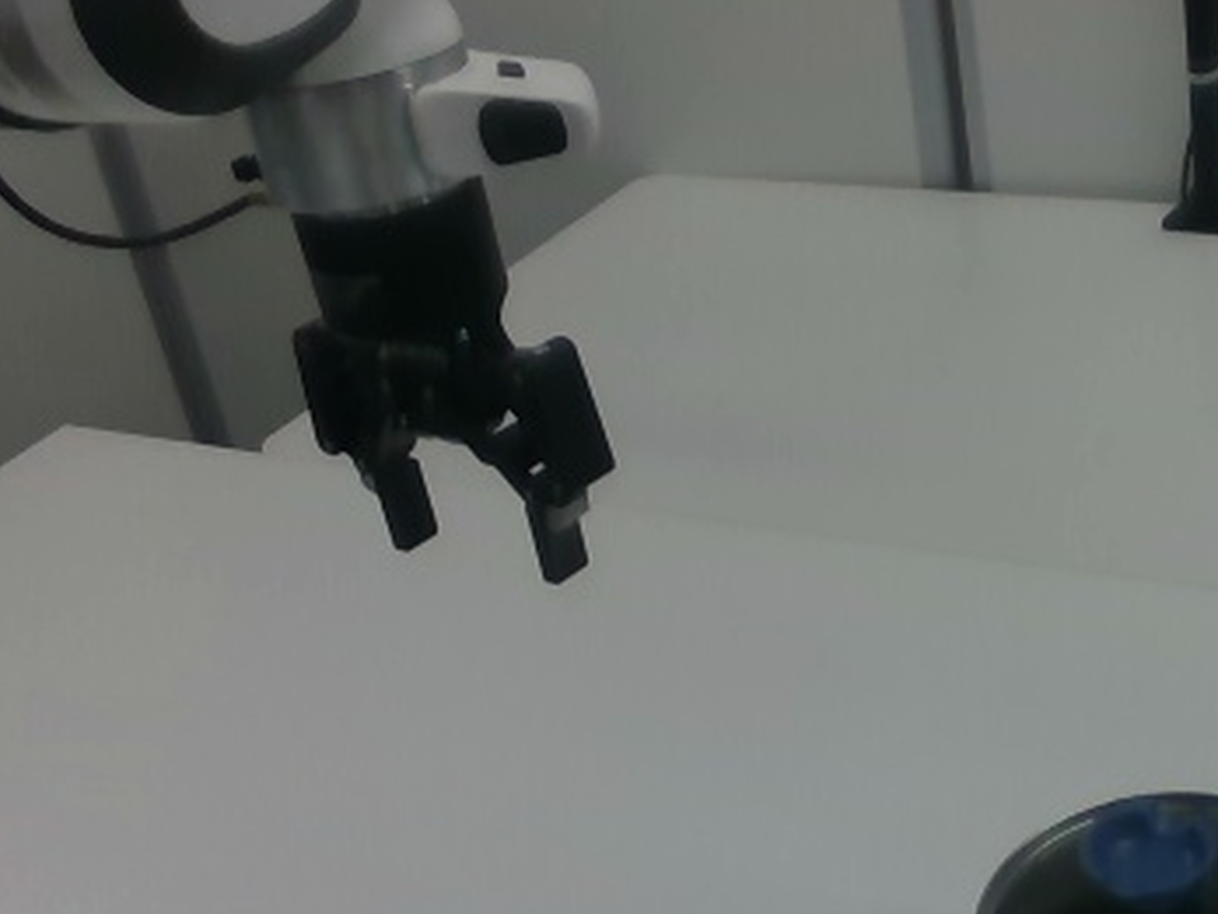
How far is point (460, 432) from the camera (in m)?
0.860
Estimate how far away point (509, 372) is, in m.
0.832
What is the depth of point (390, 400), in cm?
87.3
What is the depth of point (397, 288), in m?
0.821
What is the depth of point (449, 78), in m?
0.795
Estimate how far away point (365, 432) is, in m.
0.897
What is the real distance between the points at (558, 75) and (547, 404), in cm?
12.7
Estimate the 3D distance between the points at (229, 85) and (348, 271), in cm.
11.7
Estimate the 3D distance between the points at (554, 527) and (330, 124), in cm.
18.2
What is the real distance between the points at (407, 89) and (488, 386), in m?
0.121
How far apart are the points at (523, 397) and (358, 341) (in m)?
0.069
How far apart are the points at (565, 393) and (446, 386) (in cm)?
5.1
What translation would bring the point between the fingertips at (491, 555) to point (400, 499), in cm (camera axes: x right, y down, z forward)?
-4.2, -2.5, 1.0
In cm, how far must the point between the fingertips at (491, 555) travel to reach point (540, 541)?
5.2
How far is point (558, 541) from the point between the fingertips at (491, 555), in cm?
5.6
